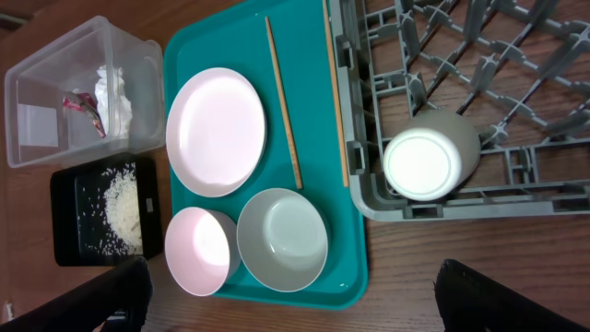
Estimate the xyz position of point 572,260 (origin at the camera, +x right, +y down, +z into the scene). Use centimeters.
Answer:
(25.1, 8.6, 26.6)

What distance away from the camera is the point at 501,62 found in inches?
11.29

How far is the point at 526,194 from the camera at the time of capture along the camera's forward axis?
268 mm

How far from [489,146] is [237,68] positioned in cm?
33.4

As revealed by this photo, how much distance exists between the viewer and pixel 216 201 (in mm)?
451

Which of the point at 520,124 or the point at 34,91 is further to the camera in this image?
the point at 34,91

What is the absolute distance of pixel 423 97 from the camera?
288mm

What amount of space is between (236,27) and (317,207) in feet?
0.960

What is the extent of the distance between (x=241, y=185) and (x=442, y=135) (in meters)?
0.286

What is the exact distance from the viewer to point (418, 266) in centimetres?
32.4

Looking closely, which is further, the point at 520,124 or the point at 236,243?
the point at 236,243

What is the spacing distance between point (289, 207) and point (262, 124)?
0.116 meters

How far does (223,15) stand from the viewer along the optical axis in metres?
0.437

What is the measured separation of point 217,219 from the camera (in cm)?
39.5

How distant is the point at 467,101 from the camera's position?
0.296 meters

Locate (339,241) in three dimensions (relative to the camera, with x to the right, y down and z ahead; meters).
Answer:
(0.057, 0.093, 0.363)

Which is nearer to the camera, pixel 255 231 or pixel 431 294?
pixel 431 294

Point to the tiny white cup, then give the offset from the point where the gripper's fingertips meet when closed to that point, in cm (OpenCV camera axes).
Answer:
[431,158], offset (10.3, -4.0, 12.5)
